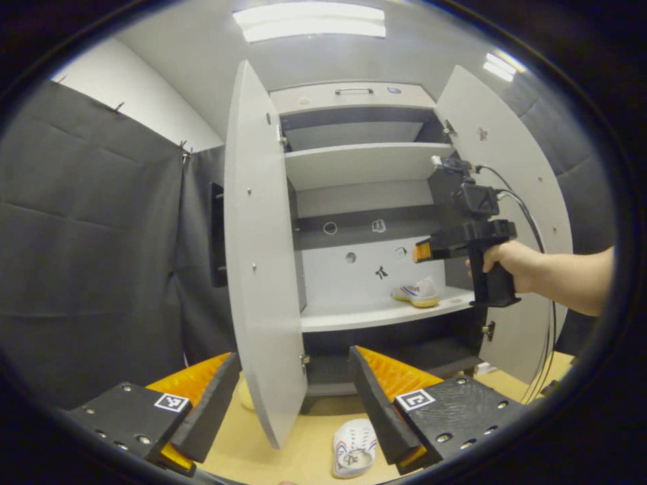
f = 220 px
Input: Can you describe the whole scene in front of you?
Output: A tall pale cabinet stands with its doors open, showing shelves inside, with a light-coloured shoe on one shelf and another shoe below in front of the cabinet. My two gripper jaws with orange inner pads are at the bottom of the view, and on the right a person's hand holds another black gripper device with cables. Dark curtains hang on the left, and bright lights are on the ceiling.
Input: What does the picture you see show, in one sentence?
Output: It shows an open cabinet with a shoe on a shelf and another in front of it, while a person's hand holds a black gripper device near the shelves.
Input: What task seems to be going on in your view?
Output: Shoes seem to be being moved into or out of the cabinet using handheld grippers.
Input: Give me the depth of the spot at (408, 190). I need it in inches.
Output: Looks like 26.0 inches.
Input: distance from camera to the small stickers at (352, 258)? I need it in inches.
Output: About 25.4 inches.
